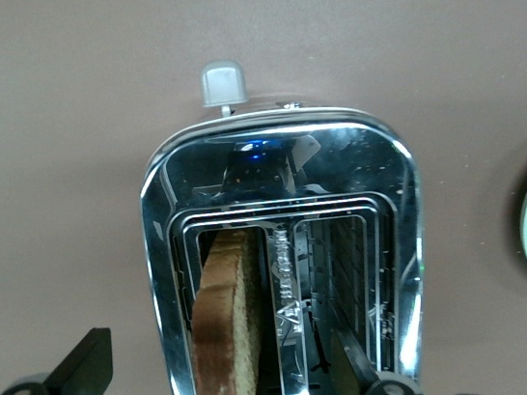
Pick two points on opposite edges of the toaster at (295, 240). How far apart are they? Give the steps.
True size ≈ 14.7 cm
Endpoints: (145, 244), (421, 237)
Size in pixels = √((421 − 145)² + (244 − 237)²) = 276 px
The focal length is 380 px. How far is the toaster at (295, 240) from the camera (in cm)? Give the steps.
Distance = focal length × true size ÷ size in pixels = 380 × 14.7 ÷ 276 = 20.2 cm
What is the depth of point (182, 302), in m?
0.207
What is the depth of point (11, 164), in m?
0.373
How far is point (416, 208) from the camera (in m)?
0.194
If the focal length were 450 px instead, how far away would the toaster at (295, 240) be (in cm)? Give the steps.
Distance = focal length × true size ÷ size in pixels = 450 × 14.7 ÷ 276 = 24.0 cm
